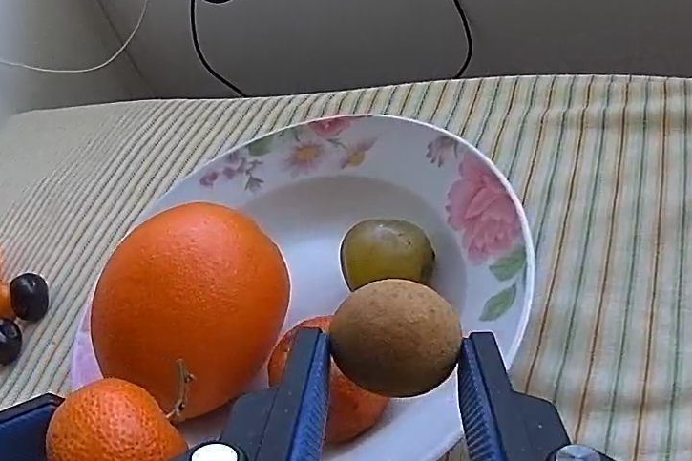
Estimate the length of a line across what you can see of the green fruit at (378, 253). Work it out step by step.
Physical size: about 3.3 cm
Opposite edges: (340, 257), (433, 249)
Size in pixels = sqrt((433 - 340)^2 + (257 - 249)^2) = 93 px
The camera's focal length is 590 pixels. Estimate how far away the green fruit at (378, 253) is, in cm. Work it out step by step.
Depth = focal length * physical size / size in pixels = 590 * 3.3 / 93 = 20.9 cm
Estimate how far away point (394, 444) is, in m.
0.15
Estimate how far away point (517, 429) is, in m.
0.09
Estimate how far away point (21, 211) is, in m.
0.36
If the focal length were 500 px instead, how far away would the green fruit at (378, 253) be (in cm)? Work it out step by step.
Depth = focal length * physical size / size in pixels = 500 * 3.3 / 93 = 17.7 cm
